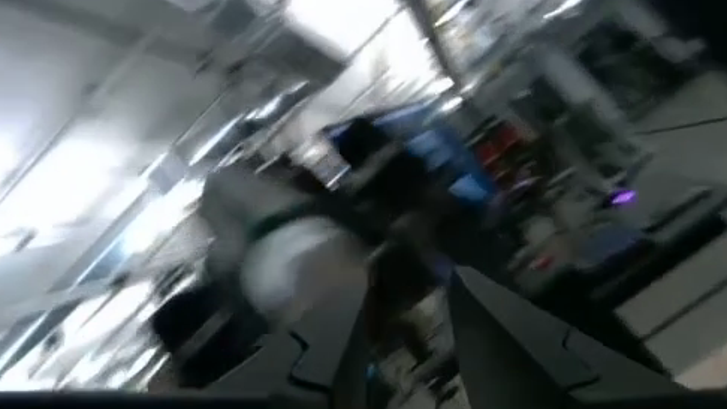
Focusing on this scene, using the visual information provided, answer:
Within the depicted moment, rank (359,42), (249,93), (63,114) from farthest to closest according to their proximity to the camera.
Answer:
(359,42) → (249,93) → (63,114)

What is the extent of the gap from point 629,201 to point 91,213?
11.414ft

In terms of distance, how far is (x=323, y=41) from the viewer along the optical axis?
368.2cm

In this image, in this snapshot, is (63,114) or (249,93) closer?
(63,114)

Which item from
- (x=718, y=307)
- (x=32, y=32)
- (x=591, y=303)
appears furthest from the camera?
(x=718, y=307)

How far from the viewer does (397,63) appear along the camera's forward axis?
4.286 meters

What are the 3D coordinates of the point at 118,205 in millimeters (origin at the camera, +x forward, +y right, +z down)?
(3601, -1815, 10)

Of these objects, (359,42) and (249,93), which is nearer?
(249,93)

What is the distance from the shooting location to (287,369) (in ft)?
0.205

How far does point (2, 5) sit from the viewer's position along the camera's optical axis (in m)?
2.084

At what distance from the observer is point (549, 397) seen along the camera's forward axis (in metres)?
0.061

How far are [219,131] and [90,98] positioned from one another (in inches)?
40.61

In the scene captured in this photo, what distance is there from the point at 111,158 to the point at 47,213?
56.8 cm

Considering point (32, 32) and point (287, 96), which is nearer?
point (32, 32)

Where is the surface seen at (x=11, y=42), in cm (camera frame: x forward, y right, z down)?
(222.2, -162.4, -74.6)

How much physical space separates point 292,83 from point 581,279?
10.343ft

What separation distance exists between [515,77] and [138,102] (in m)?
3.458

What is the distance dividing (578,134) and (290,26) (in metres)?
2.590

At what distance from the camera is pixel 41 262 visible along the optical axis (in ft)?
11.514

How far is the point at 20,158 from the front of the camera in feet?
9.067

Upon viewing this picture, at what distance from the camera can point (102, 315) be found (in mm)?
4016

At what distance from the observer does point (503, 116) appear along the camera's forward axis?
471.0 centimetres

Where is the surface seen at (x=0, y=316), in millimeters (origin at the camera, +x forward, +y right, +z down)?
(3627, -2719, 841)
